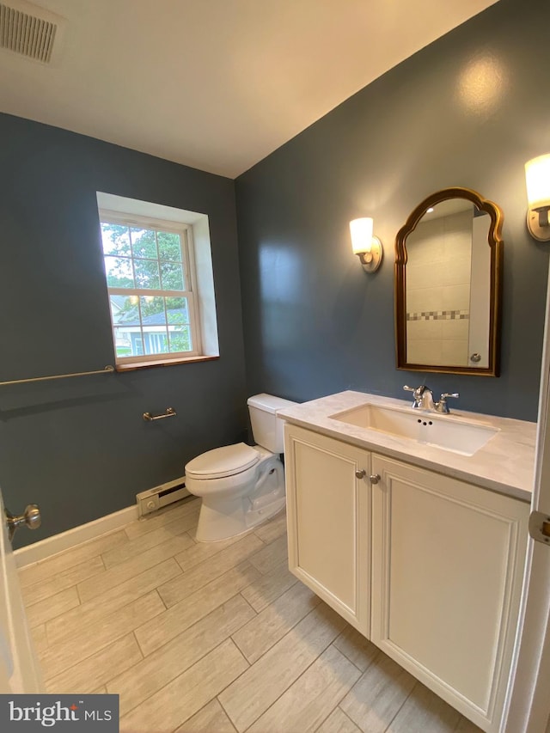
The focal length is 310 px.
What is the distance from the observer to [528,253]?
112 centimetres

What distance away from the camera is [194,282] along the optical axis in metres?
2.52

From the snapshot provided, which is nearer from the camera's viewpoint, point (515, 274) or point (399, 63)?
point (515, 274)

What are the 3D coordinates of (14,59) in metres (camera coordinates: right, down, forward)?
(-1.06, -1.25, 1.26)

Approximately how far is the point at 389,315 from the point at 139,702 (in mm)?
1843

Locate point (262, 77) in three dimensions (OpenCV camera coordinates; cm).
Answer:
(-6, -133, 143)

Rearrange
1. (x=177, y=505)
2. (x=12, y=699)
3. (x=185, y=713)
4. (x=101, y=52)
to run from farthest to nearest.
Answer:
1. (x=177, y=505)
2. (x=101, y=52)
3. (x=185, y=713)
4. (x=12, y=699)

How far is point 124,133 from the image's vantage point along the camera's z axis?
1.78 m

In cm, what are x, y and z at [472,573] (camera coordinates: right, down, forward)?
(55, 57, 86)

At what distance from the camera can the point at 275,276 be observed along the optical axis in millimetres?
2174

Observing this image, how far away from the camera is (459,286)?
131cm

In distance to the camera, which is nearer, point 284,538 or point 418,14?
point 418,14

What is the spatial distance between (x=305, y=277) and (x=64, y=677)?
7.06ft

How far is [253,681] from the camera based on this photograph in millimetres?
1139

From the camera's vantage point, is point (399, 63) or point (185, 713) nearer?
point (185, 713)

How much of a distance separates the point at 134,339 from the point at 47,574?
4.80ft

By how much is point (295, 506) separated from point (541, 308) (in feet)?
4.05

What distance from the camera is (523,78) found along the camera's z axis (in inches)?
42.2

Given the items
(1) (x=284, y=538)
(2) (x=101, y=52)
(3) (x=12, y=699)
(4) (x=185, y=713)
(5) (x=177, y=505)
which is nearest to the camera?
(3) (x=12, y=699)

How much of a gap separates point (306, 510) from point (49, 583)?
146cm

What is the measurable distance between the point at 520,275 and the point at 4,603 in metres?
1.65

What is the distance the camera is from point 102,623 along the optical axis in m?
1.40

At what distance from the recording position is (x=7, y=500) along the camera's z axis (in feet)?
5.42
